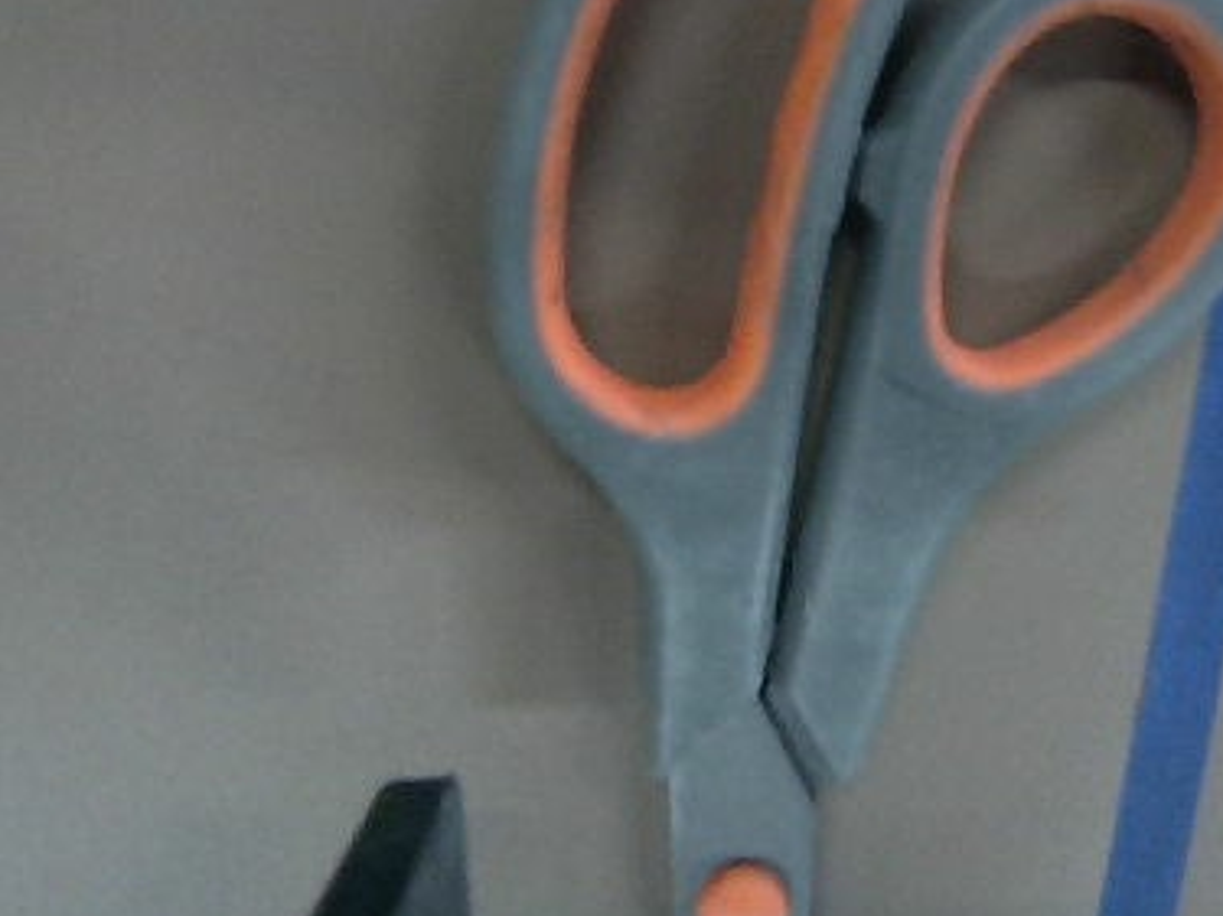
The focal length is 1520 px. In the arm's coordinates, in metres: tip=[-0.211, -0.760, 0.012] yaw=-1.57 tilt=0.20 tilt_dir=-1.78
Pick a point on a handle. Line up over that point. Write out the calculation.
Handle: at (689, 458)
Where the gripper would land: (875, 761)
Gap right in the picture ≈ -0.021 m
Gap up in the picture ≈ 0.040 m
Picture right, in the arm's axes = (cos(yaw), sin(yaw)) = (cos(-1.57), sin(-1.57)) = (0.001, -1.000)
Picture up, in the arm's axes = (-sin(yaw), cos(yaw)) = (1.000, 0.001)
Move = gap right × picture right + gap up × picture up = -0.021 × (0.001, -1.000) + 0.040 × (1.000, 0.001) = (0.040, 0.021) m
Goal = tip + move = (-0.211, -0.760) + (0.040, 0.021) = (-0.171, -0.739) m
Distance to move = √(0.040² + 0.021²) = 0.045 m
Lined up already (within 0.02 m)? 0.045 ≥ 0.02, so no
